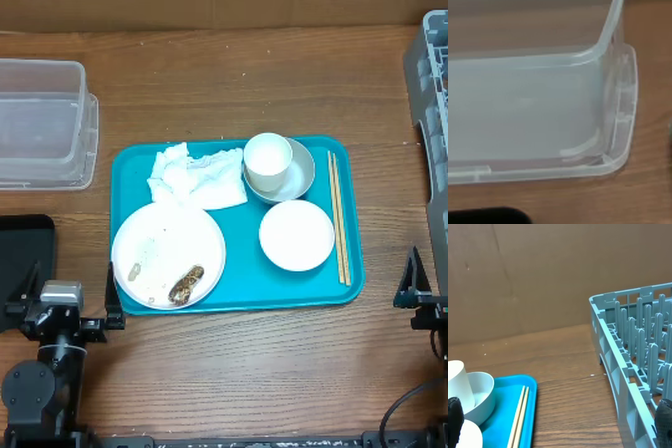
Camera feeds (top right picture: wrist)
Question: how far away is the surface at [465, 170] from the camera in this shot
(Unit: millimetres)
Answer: 372

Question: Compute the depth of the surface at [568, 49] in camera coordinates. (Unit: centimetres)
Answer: 49.0

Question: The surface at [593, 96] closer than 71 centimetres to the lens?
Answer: Yes.

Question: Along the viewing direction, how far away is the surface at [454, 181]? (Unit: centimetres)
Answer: 37.1

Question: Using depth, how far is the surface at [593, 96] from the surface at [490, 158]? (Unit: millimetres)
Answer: 107

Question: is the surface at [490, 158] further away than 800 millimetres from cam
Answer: No.

